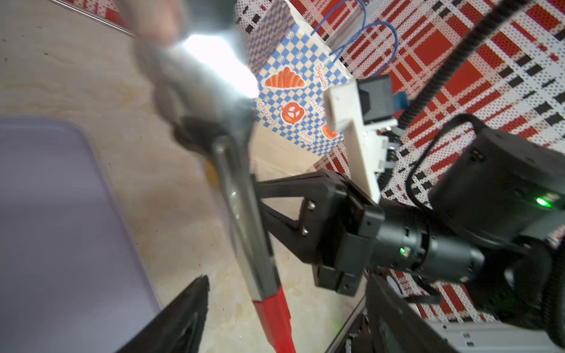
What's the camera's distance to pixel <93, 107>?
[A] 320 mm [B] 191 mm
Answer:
[A] 320 mm
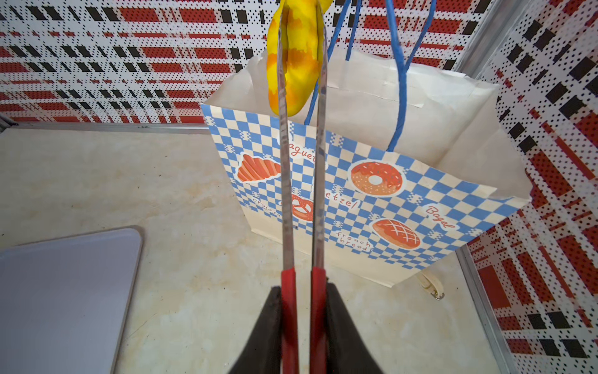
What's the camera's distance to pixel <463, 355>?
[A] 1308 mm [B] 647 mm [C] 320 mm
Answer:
[C] 320 mm
